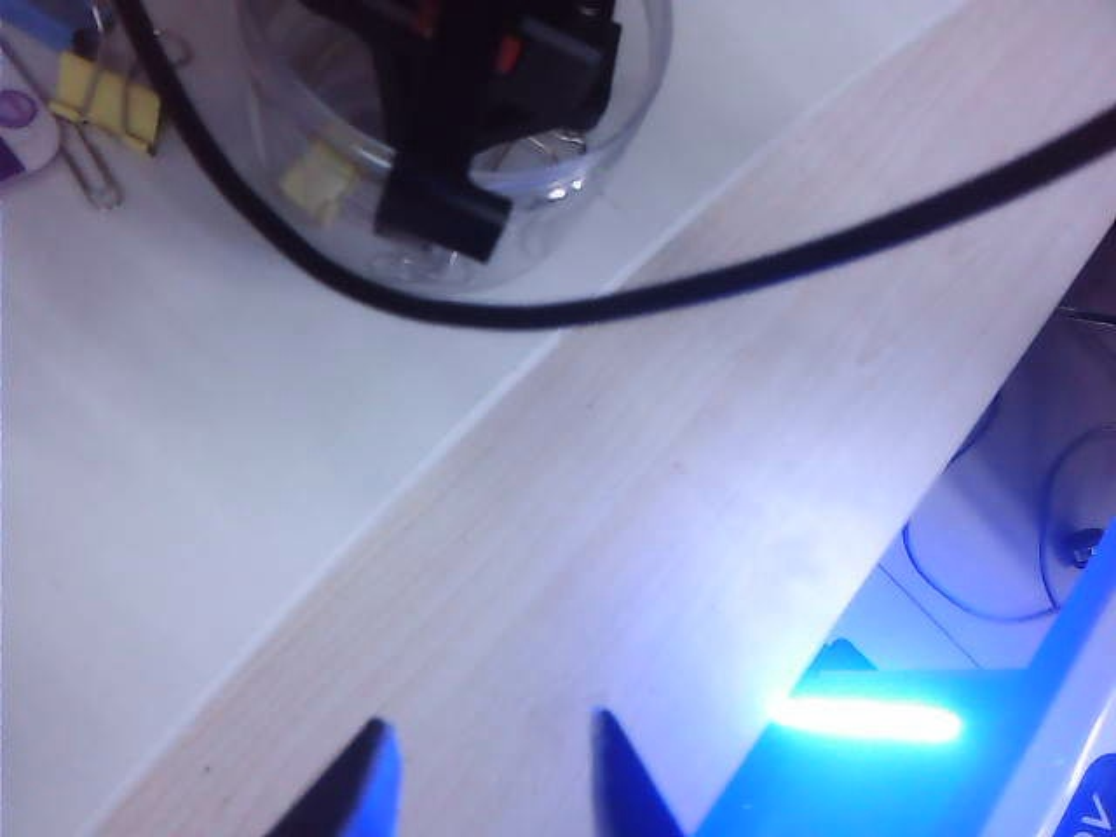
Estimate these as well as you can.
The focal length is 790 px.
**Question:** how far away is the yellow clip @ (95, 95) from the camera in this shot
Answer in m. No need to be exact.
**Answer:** 0.20

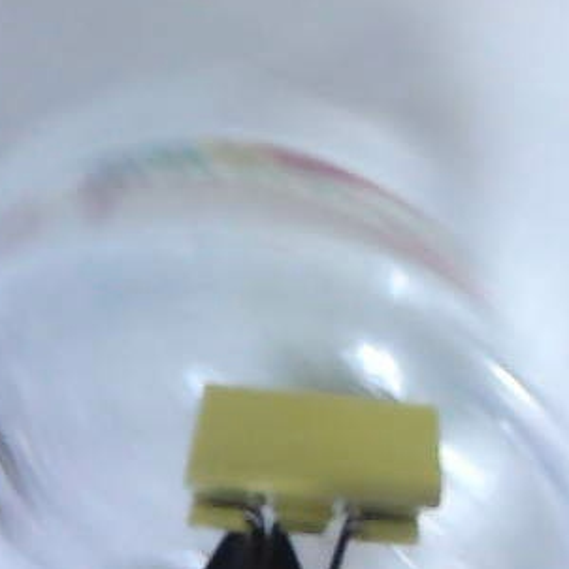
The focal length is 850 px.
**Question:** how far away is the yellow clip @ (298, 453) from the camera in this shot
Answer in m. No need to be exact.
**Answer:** 0.10

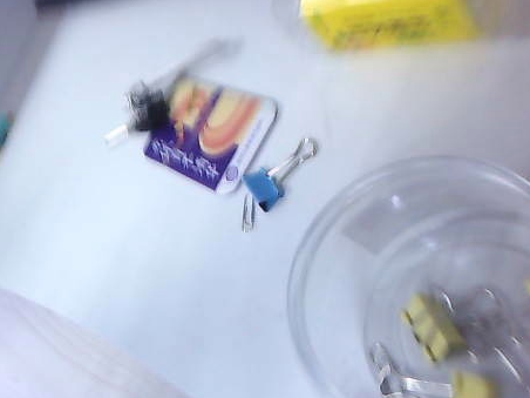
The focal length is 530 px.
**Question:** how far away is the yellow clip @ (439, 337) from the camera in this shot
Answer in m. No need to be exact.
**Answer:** 0.22

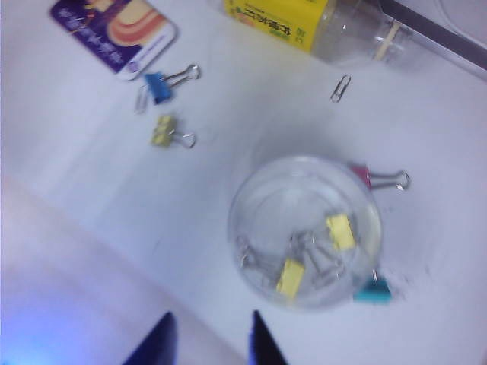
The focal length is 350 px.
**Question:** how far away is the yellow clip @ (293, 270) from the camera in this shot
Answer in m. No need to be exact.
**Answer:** 0.27

